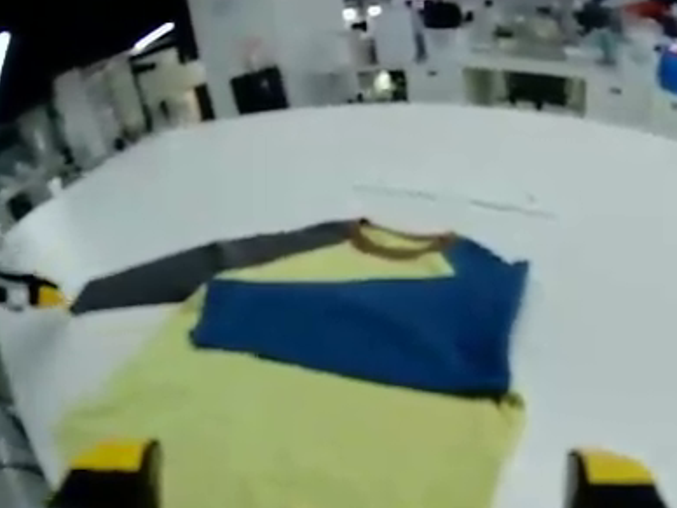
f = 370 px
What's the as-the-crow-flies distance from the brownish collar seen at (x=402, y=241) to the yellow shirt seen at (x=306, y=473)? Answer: Roughly 28.0 centimeters.
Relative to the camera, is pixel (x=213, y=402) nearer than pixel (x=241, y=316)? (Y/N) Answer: Y.
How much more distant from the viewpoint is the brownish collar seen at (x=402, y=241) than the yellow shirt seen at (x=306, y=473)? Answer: Roughly 20.7 centimeters.
